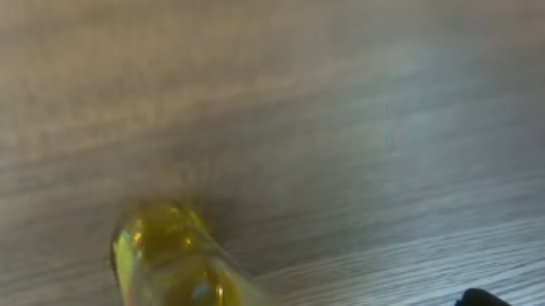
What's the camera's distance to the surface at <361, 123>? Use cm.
27.6cm
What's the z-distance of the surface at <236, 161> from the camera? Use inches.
10.1in
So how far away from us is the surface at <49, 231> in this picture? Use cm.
22.9cm
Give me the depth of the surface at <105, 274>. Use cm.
23.9cm
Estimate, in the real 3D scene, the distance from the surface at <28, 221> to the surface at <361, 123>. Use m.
0.170m
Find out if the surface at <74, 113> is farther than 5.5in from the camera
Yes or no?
yes
